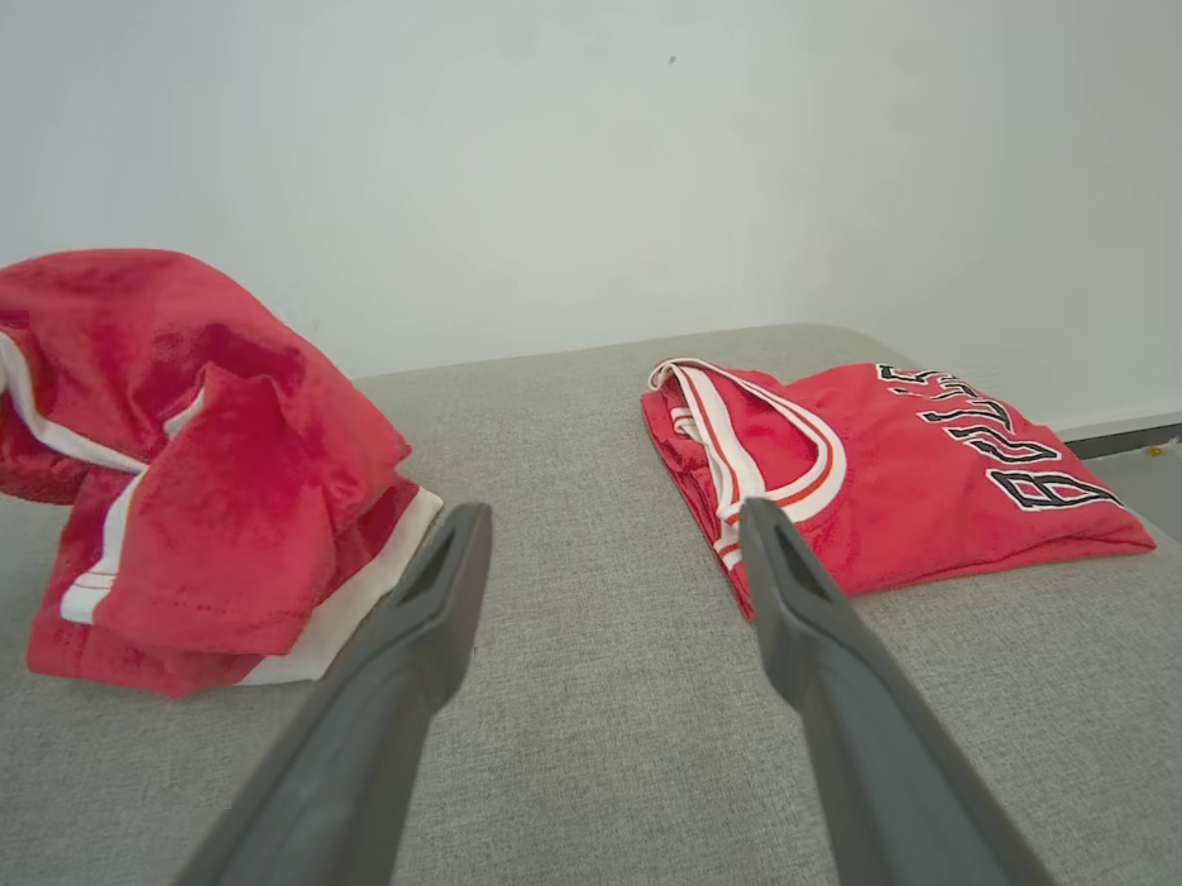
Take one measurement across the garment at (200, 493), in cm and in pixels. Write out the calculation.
Real span ≈ 17.1 cm
Opposite edges: (109, 251), (271, 681)
Span in the image = √((271 - 109)² + (681 - 251)²) = 460 px
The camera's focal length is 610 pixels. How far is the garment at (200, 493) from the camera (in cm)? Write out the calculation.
Depth = focal length × real span / span in the image = 610 × 17.1 / 460 = 22.7 cm
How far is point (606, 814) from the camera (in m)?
0.19
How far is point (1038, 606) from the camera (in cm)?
24.4
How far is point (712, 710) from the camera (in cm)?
21.3
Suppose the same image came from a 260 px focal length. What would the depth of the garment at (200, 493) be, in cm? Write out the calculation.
Depth = focal length × real span / span in the image = 260 × 17.1 / 460 = 9.7 cm
